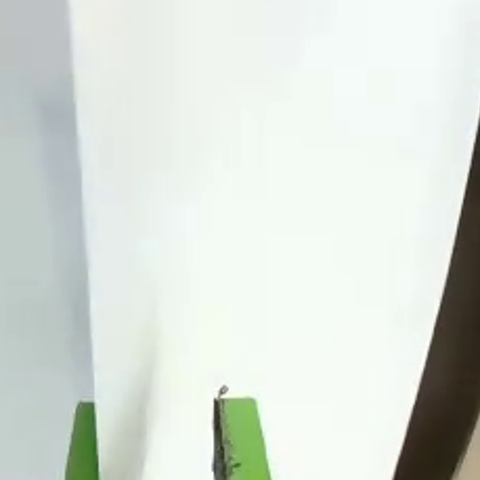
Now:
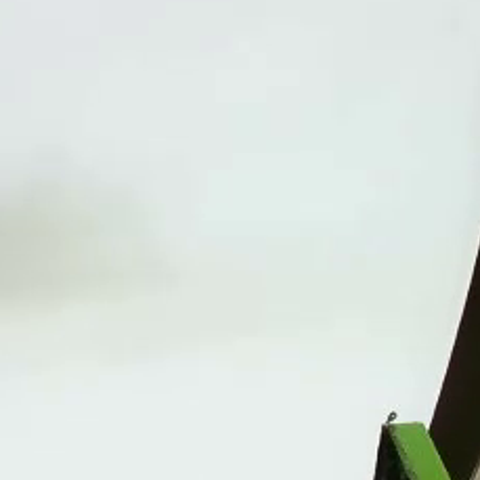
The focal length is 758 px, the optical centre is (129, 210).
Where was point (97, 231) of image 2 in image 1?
[41, 232]
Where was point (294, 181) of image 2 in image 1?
[254, 172]
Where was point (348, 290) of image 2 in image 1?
[317, 285]
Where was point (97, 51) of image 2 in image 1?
[33, 40]
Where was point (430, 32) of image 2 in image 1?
[396, 11]
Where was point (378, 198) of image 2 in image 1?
[345, 187]
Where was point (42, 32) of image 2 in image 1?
out of view
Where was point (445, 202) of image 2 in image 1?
[417, 190]
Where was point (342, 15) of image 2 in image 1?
out of view
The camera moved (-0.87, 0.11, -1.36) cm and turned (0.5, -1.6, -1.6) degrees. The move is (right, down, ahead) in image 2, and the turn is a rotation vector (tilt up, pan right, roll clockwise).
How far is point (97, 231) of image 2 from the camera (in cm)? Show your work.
Same point in image 1: (41, 232)
Lens distortion: small
Corrected for the turn = (41, 232) rotated by (-0.5, 1.6, 1.6) degrees = (62, 236)
Disparity in x = 62 - 97 = -35 px
Pixels from centre = 62 - 129 = -67 px
Depth = (focal length * move right - pixels from centre * move ahead) / disparity = (758 * (-0.87) - (-67) * (-1.36)) / (-35) = (-659.46 - 91.12) / (-35) = -750.58 / (-35) = 21.4 cm
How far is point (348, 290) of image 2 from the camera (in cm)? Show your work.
Same point in image 1: (317, 285)
Lens distortion: too large to triangulate
Depth: about 26.4 cm
